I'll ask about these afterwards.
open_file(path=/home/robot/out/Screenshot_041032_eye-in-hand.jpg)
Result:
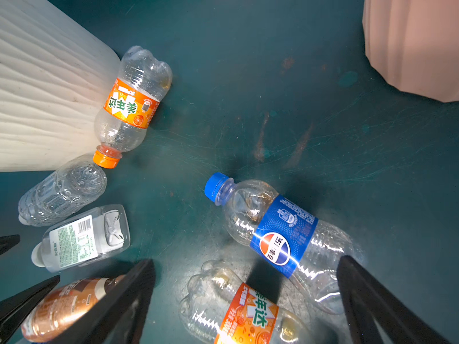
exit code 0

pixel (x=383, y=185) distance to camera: 182 millimeters
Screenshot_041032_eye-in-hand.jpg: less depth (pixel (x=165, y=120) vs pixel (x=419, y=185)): pixel (x=419, y=185)
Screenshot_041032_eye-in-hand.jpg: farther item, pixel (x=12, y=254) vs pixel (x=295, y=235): pixel (x=12, y=254)
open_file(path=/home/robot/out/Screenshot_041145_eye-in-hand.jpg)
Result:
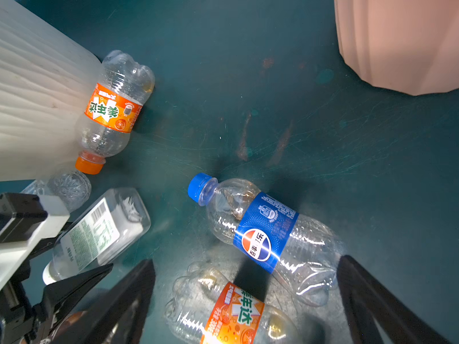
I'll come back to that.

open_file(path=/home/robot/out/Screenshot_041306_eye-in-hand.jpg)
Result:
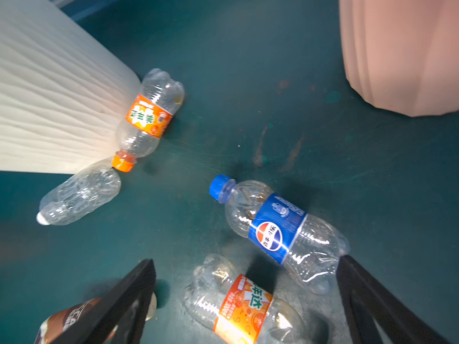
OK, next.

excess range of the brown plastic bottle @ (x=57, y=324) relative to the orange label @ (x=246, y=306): 94 millimeters
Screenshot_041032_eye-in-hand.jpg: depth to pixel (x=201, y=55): 267 millimeters
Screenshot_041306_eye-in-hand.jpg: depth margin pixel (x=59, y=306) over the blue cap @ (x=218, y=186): 137 millimeters
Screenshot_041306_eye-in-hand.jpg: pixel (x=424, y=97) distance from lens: 149 millimeters
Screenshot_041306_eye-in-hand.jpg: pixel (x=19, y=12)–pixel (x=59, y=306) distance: 419 millimeters
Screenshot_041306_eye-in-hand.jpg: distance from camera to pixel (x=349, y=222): 214 millimeters
